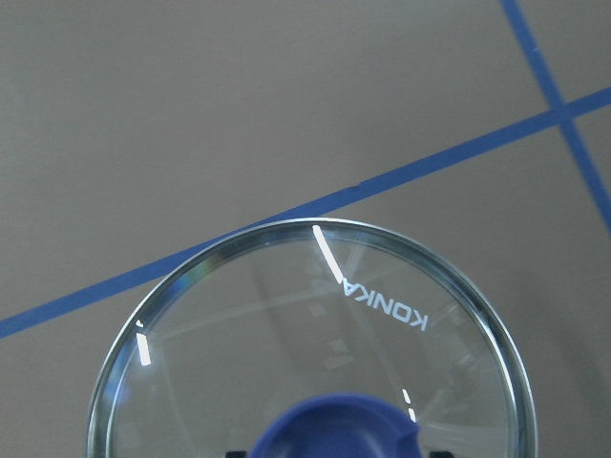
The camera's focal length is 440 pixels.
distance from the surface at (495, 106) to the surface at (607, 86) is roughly 2.8 inches
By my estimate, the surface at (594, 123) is 10.4 inches from the camera.
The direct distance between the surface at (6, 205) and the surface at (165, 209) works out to 3.9 inches.
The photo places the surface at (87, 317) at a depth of 10.3 inches.
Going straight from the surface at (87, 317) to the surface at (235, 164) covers 5.0 inches.
